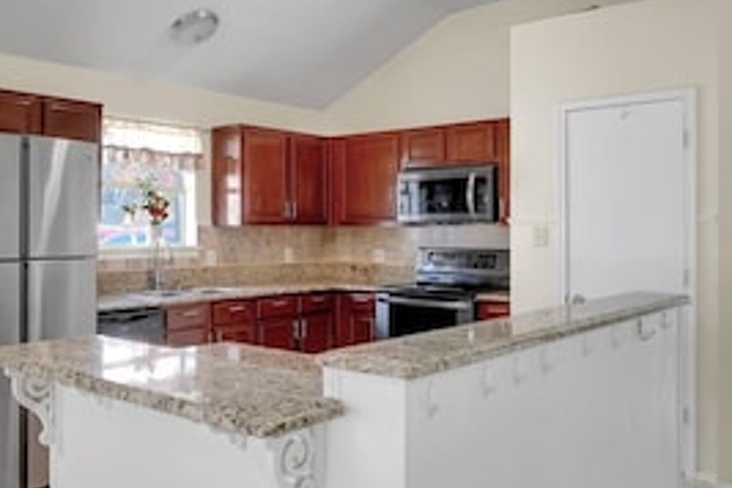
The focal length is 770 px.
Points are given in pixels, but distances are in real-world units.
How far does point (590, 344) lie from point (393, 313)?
3319mm

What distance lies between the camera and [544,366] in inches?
83.3

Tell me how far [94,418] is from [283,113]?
4.67m

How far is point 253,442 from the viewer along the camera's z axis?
173cm

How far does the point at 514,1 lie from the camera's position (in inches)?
230

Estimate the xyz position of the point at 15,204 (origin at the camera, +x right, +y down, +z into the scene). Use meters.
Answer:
(-1.67, -0.19, 3.42)

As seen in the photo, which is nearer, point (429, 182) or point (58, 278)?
point (58, 278)

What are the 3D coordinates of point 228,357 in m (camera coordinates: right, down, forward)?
(-0.37, 0.30, 2.03)

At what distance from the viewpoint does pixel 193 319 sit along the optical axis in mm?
4953

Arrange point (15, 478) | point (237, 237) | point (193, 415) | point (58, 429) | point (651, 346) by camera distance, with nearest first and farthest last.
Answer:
point (193, 415) → point (58, 429) → point (651, 346) → point (15, 478) → point (237, 237)

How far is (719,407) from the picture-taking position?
13.9ft

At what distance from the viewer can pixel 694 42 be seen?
432cm

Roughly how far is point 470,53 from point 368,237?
1725mm

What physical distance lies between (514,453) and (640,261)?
9.20ft

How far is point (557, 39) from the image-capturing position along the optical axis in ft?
15.6

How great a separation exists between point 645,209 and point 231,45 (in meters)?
2.85

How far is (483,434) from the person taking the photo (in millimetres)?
1819

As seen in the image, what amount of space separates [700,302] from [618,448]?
1932 mm

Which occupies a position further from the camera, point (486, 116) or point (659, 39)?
point (486, 116)

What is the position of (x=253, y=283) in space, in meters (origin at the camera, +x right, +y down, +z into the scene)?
(-0.95, 0.32, 6.27)

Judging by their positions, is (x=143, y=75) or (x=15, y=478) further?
(x=143, y=75)

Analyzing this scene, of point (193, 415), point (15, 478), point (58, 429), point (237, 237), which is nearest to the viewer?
point (193, 415)

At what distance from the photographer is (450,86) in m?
6.19
